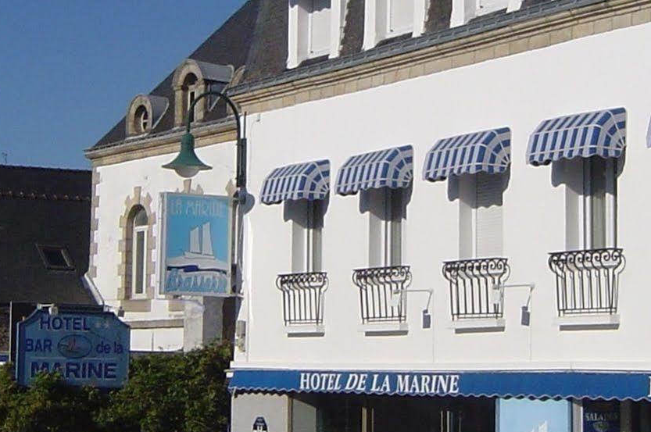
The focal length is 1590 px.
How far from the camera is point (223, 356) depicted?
28.7 metres

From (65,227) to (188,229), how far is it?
19.0m

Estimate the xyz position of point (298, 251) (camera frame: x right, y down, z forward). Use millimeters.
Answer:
(-399, 531, 24054)

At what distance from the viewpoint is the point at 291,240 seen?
946 inches

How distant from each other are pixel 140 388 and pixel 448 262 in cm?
936

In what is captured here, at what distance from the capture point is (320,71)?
23178 mm

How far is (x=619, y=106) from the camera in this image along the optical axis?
1829 cm

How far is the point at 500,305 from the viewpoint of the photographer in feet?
65.7

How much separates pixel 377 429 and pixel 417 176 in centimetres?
400

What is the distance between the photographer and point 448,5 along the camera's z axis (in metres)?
21.4

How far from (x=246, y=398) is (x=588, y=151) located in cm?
870

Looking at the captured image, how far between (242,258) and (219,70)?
8.43 m

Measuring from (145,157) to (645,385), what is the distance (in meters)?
18.5

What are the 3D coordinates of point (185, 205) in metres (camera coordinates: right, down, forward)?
(-2.15, -0.17, 24.59)

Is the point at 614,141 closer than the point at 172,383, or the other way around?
the point at 614,141

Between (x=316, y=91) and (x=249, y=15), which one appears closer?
(x=316, y=91)

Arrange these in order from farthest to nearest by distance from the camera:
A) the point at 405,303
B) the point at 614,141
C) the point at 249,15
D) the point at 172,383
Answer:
the point at 249,15 → the point at 172,383 → the point at 405,303 → the point at 614,141

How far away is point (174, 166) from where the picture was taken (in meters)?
23.0

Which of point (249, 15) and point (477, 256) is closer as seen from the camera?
point (477, 256)

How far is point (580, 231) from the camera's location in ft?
62.8

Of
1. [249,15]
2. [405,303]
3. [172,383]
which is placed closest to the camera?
[405,303]

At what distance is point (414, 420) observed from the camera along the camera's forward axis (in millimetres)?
22382

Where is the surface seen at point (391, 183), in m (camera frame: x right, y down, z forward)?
(0.90, -0.44, 21.37)
